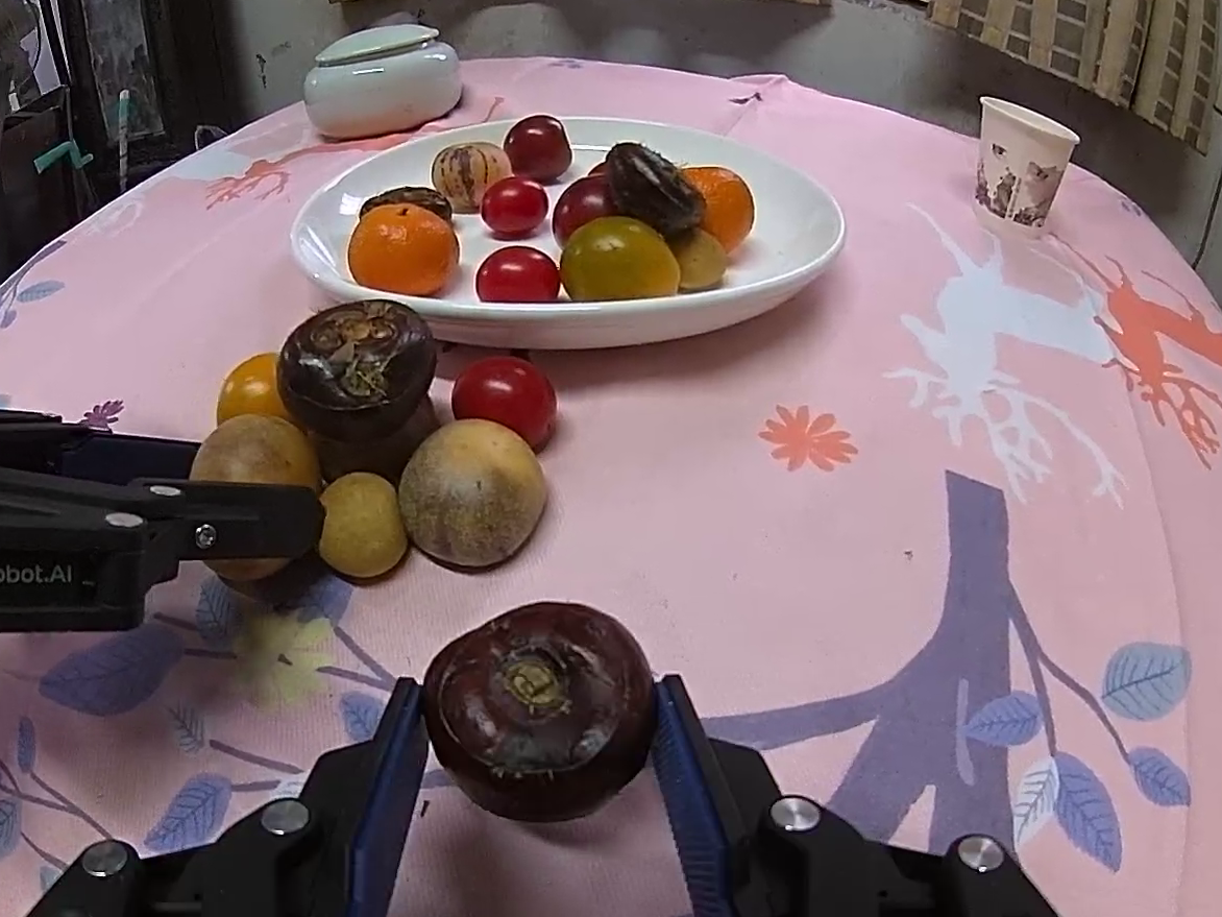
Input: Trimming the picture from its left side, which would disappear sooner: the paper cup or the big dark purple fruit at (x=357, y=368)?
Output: the big dark purple fruit
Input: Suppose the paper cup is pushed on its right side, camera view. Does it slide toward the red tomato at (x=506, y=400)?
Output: yes
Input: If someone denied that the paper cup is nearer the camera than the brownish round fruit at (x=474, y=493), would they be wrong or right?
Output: right
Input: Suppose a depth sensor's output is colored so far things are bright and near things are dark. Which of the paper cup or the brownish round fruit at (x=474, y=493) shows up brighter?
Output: the paper cup
